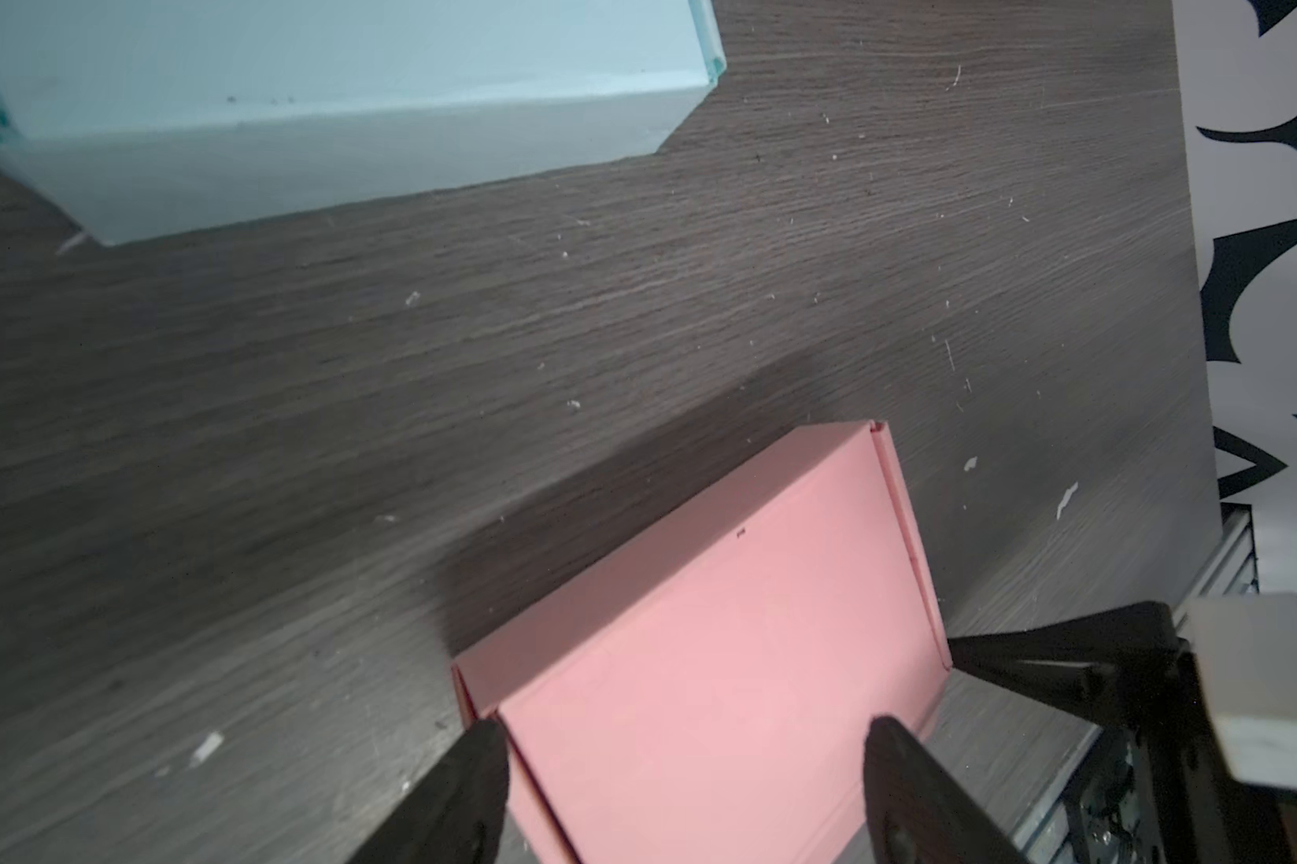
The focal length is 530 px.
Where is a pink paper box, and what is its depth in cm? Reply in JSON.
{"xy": [689, 686], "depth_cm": 14.6}
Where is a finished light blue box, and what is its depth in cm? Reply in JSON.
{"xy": [175, 116], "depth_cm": 9.1}
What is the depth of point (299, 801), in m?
0.135
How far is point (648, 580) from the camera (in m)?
0.148
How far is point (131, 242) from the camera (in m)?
0.117
